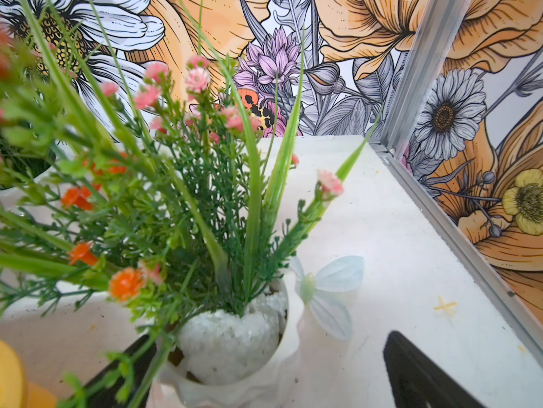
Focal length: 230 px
### Which is nearer to the camera, would you say: the point at x=420, y=20 or the point at x=144, y=347?
The point at x=144, y=347

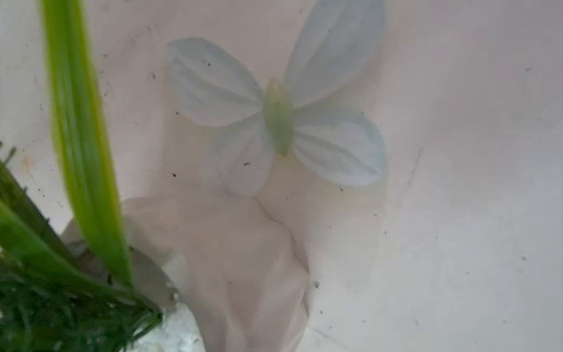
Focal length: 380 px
### Which is nearer to the camera, would you say: the point at x=459, y=114 or the point at x=184, y=97?
The point at x=459, y=114

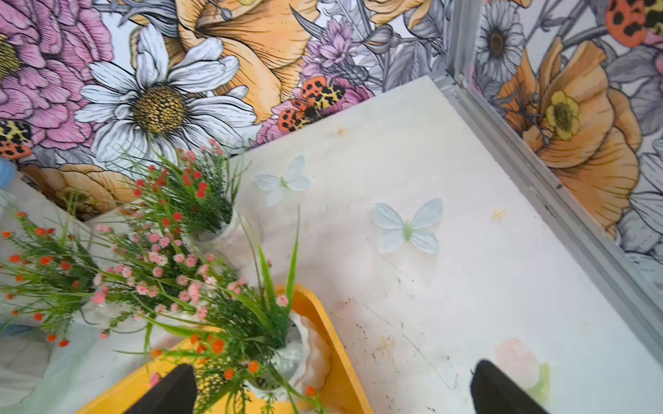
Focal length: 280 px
### Which is nearer to the camera, would you say: the point at x=339, y=162 or the point at x=260, y=140?
The point at x=339, y=162

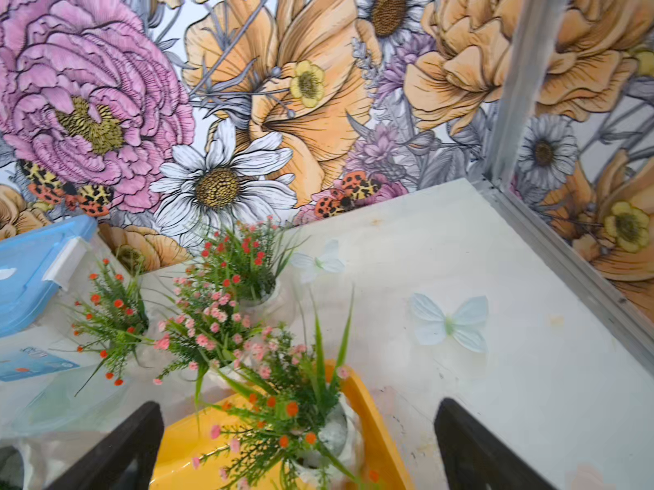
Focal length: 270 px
### Which is nearer to the camera, would you say: the point at x=395, y=281 or the point at x=270, y=301?
The point at x=270, y=301

